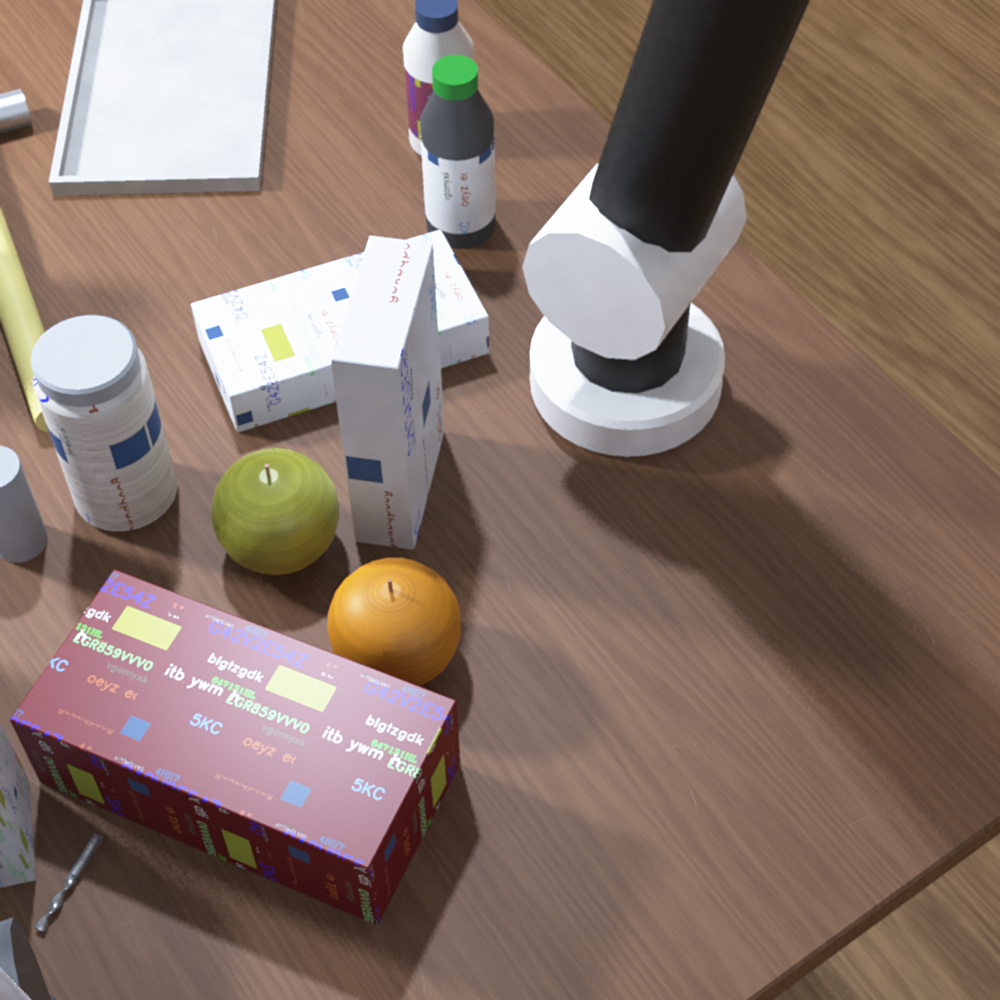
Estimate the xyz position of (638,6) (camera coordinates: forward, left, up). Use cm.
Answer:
(265.3, -21.3, 75.9)

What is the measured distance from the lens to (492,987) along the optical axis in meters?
0.901

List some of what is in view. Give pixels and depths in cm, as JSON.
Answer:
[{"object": "jar", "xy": [104, 422], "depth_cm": 98.9}, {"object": "box", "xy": [243, 743], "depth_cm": 90.7}]

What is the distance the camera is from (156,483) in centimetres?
105.6

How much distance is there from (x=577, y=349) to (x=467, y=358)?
95 mm

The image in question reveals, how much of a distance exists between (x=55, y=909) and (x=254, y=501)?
9.94 inches

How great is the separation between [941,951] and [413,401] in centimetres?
104.1

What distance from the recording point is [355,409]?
96.5 cm

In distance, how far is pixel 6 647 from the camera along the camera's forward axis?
1.029 metres

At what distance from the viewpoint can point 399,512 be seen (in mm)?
1038

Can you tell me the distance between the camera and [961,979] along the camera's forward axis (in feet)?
5.677

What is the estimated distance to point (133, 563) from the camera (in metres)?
1.064

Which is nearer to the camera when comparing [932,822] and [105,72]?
[932,822]

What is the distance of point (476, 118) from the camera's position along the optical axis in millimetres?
1141

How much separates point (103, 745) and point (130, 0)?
28.45 inches

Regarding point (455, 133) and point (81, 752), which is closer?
point (81, 752)

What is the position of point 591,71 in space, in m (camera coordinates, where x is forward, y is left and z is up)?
(2.563, -0.136, 0.637)
